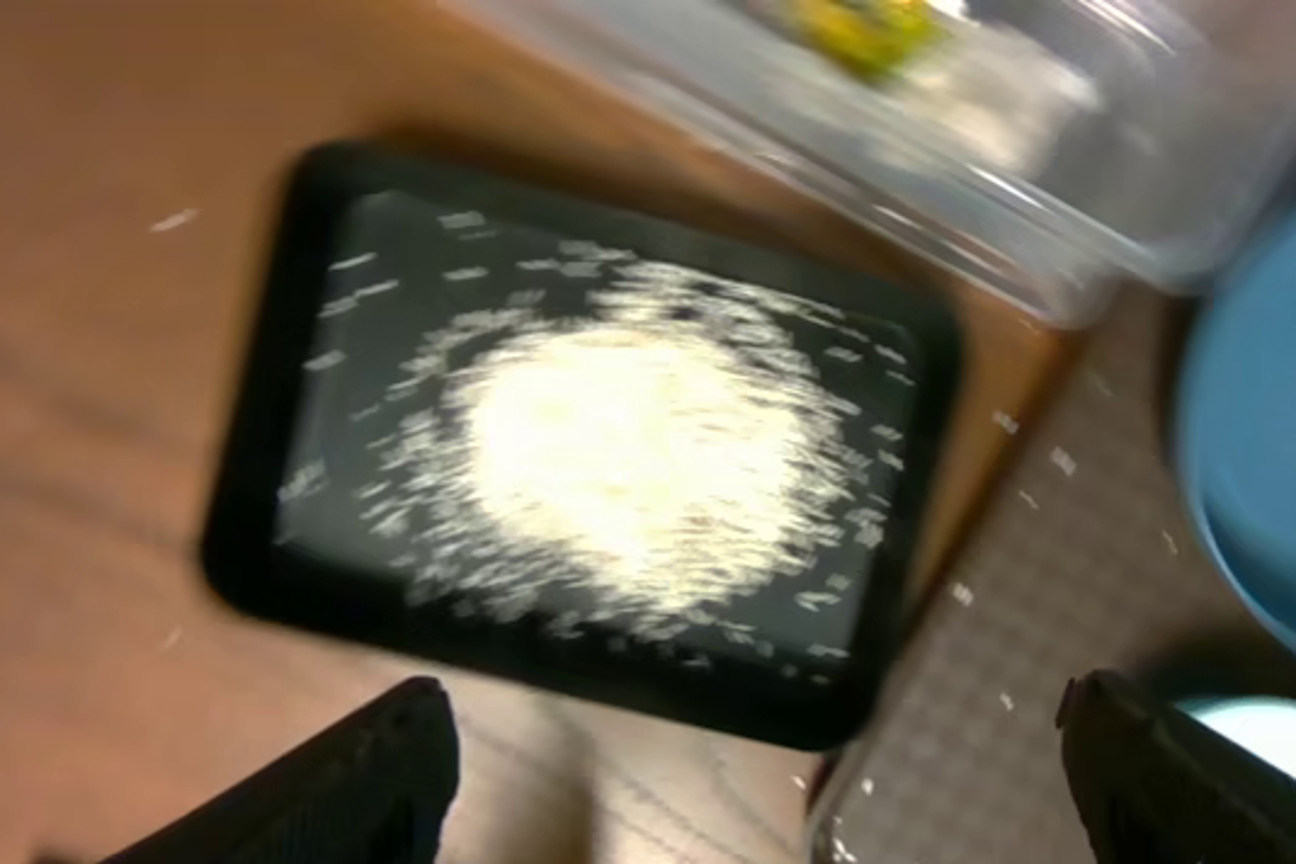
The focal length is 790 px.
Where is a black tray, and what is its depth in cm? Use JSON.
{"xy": [438, 239], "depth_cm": 33.2}
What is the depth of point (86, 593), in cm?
33.5
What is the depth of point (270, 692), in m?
0.341
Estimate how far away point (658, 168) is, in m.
0.335
